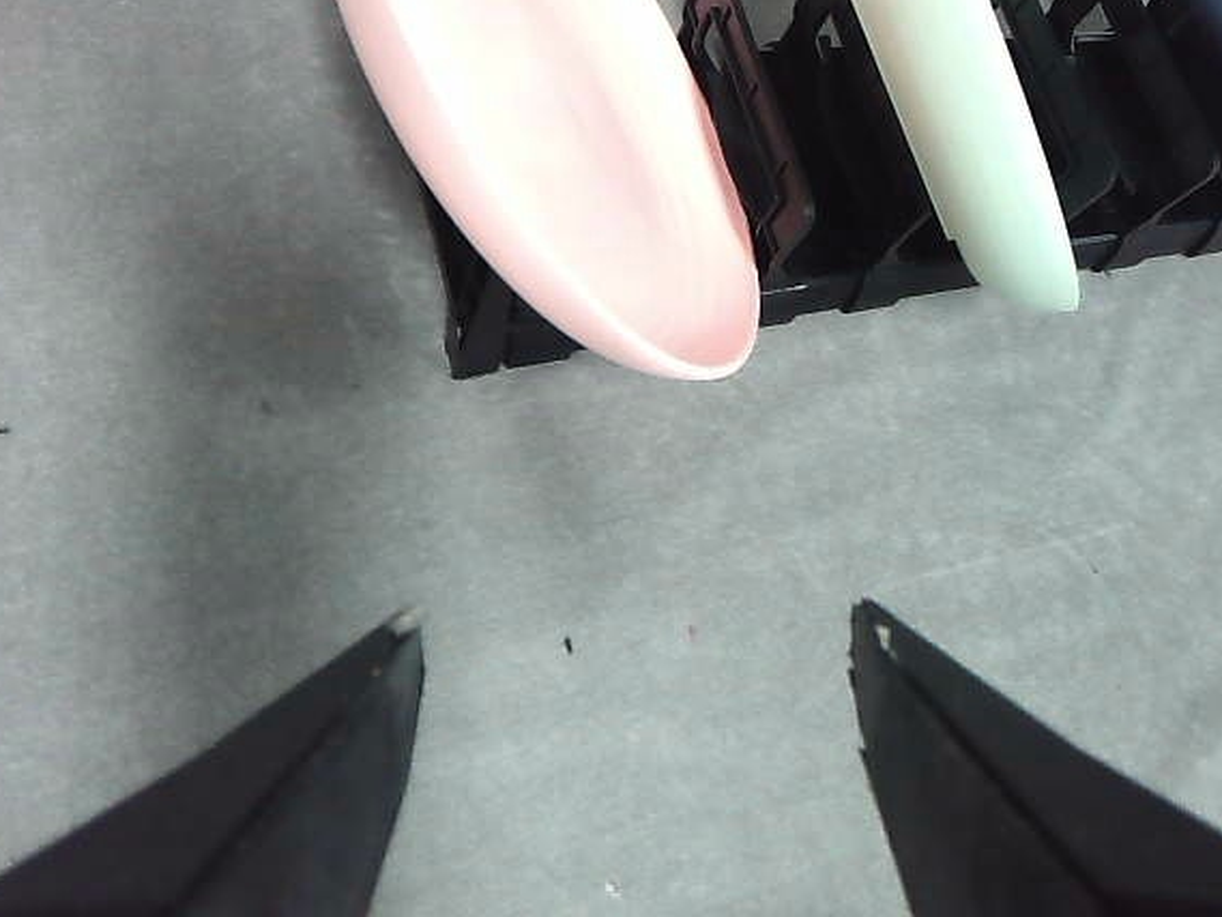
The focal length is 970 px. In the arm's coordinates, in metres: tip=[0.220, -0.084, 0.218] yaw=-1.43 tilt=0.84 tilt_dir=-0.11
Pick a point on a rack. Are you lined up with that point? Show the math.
Rack: at (875, 181)
Where the gripper would land if lowered vertically: (471, 777)
Error right in the image ≈ 0.124 m
Error up in the image ≈ 0.201 m
Image right, in the arm's axes = (cos(yaw), sin(yaw)) = (cos(-1.43), sin(-1.43)) = (0.140, -0.990)
Image up, in the arm's axes = (-sin(yaw), cos(yaw)) = (0.990, 0.140)
Move = error right × image right + error up × image up = 0.124 × (0.140, -0.990) + 0.201 × (0.990, 0.140) = (0.216, -0.095) m
New position = tip + move = (0.220, -0.084) + (0.216, -0.095) = (0.436, -0.179) m
Distance to move = √(0.216² + (-0.095)²) = 0.236 m
Lined up (within 0.02 m)? 0.236 ≥ 0.02, so no
